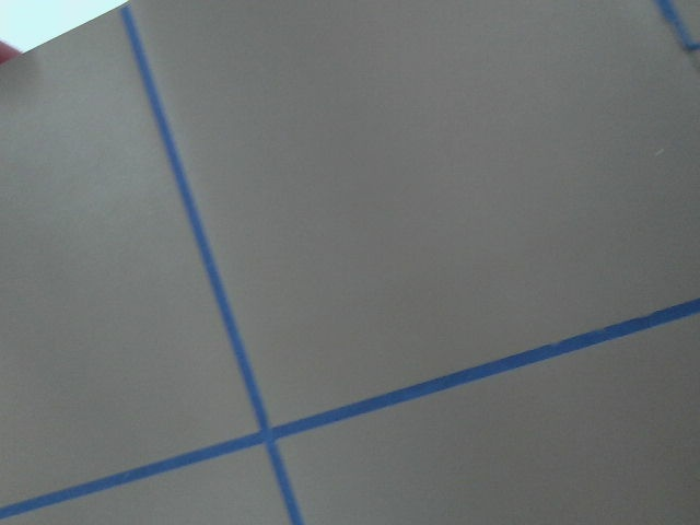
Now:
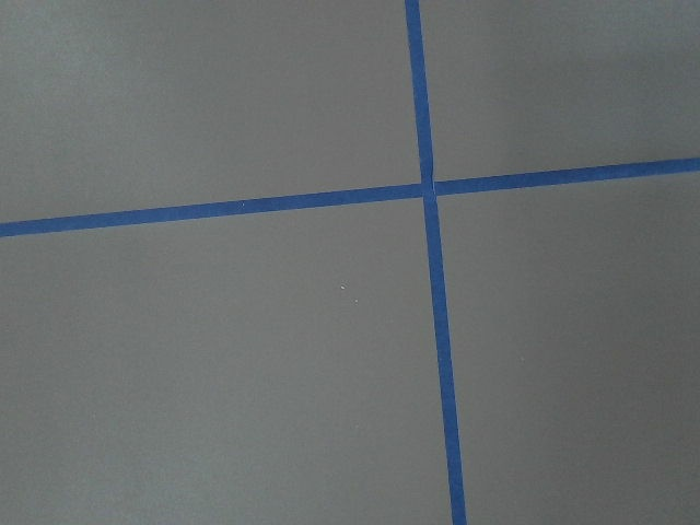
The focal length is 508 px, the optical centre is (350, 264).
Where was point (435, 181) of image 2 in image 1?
[273, 425]
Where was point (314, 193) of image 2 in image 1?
[179, 453]
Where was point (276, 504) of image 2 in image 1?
out of view
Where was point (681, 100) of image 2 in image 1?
[467, 309]
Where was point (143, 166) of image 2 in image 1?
[52, 454]
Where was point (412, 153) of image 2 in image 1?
[249, 405]
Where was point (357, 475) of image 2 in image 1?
out of view
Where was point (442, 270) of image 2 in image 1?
[295, 503]
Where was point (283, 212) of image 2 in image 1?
[159, 474]
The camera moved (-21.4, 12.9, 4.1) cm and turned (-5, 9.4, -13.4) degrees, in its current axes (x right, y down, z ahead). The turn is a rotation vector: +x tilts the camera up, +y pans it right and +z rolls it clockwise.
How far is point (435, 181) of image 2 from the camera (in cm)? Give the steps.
In image 1: (273, 425)
Lens distortion: small
With the camera's turn undone = (273, 425) rotated by (5, -9.4, 13.4) degrees = (157, 351)
Disparity in x = 157 − 435 = -278 px
Pixels from centre = 157 − 350 = -193 px
Depth = (focal length × move right − pixels from centre × move ahead) / disparity = (508 × (-21.4) − (-193) × 4.1) / (-278) = (-10871.2 − (-791.3)) / (-278) = -10079.9 / (-278) = 36.3 cm
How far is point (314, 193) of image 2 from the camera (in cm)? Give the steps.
In image 1: (179, 453)
Lens distortion: small
With the camera's turn undone = (179, 453) rotated by (5, -9.4, 13.4) degrees = (49, 360)
Disparity in x = 49 − 314 = -265 px
Pixels from centre = 49 − 350 = -301 px
Depth = (focal length × move right − pixels from centre × move ahead) / disparity = (508 × (-21.4) − (-301) × 4.1) / (-265) = (-10871.2 − (-1234.1)) / (-265) = -9637.1 / (-265) = 36.4 cm
